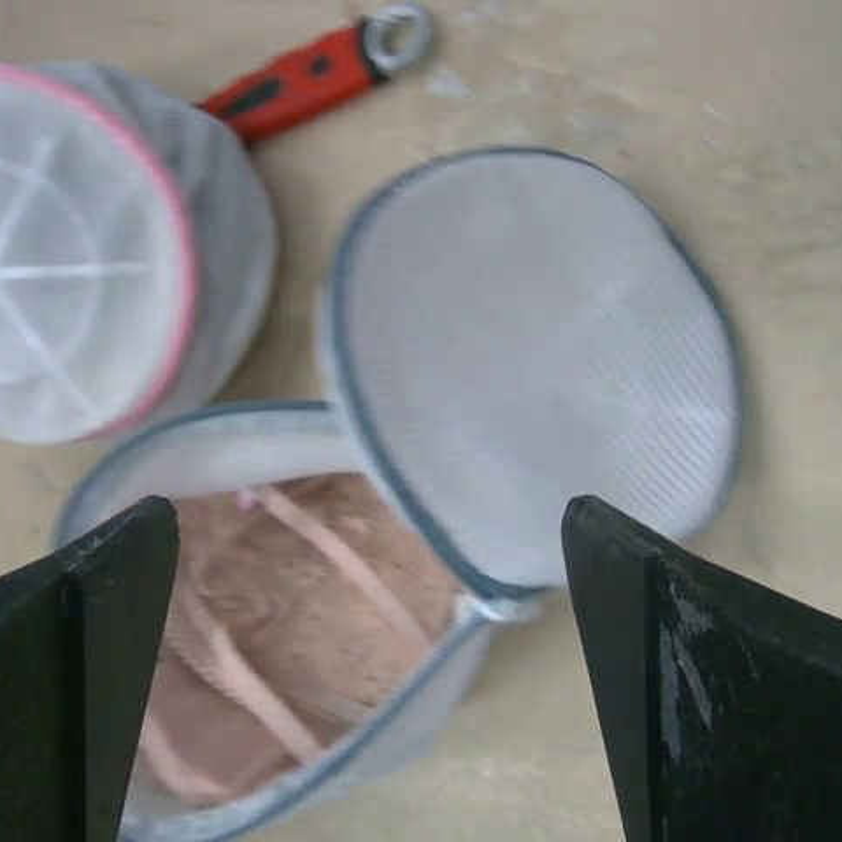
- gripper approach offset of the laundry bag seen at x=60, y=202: 182 mm
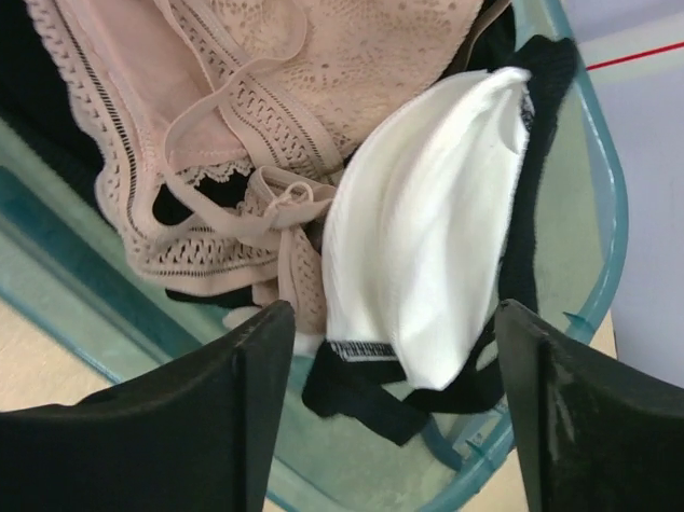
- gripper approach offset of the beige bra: 60 mm
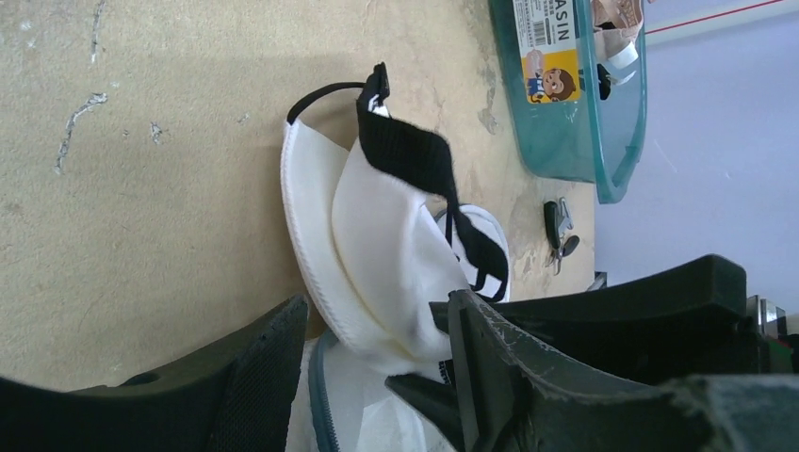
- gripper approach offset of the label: 250 mm
